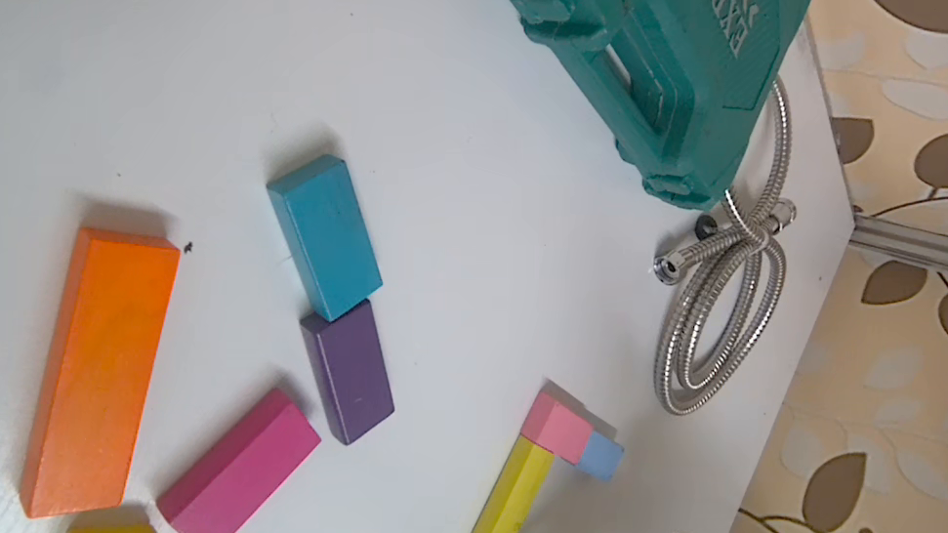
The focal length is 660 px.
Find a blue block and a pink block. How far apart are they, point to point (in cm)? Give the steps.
Blue block: pixel (315, 201), depth ~ 26.1 cm
Pink block: pixel (230, 481), depth ~ 26.2 cm
Offset in the image plane ~ 11.1 cm
Depth offset = 26.2 - 26.1 = 0.1 cm
Distance = sqrt(offset in the image plane**2 + depth offset**2) = sqrt(11.1**2 + 0.1**2) = 11.1 cm
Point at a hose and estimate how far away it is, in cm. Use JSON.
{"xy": [732, 246], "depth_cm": 53.0}
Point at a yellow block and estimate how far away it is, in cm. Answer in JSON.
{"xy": [504, 514], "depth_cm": 41.0}
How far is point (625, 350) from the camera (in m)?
0.50
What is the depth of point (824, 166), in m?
0.71
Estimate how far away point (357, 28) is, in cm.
26.9
